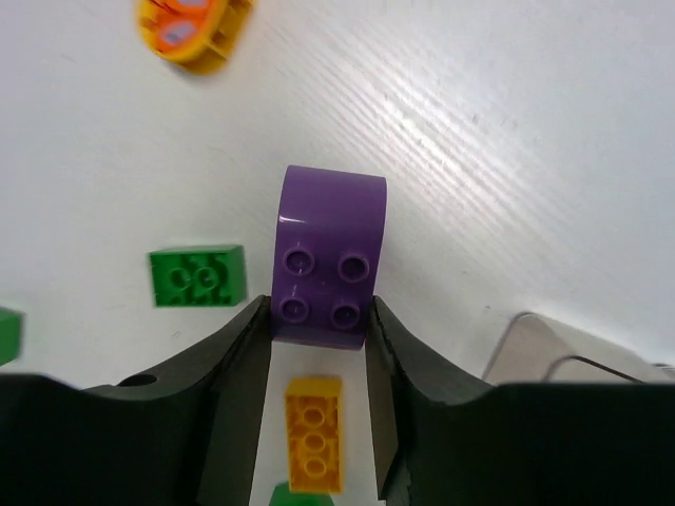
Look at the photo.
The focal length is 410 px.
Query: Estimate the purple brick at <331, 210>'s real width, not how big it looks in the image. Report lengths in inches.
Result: Roughly 1.3 inches
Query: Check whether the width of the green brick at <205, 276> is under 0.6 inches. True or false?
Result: False
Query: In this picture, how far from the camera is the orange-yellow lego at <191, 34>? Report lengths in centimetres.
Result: Roughly 19.1 centimetres
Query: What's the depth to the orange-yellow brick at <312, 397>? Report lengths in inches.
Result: Roughly 9.1 inches
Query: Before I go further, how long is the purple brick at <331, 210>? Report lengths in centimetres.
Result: Roughly 5.9 centimetres
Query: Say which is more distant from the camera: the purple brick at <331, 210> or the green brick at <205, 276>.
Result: The green brick
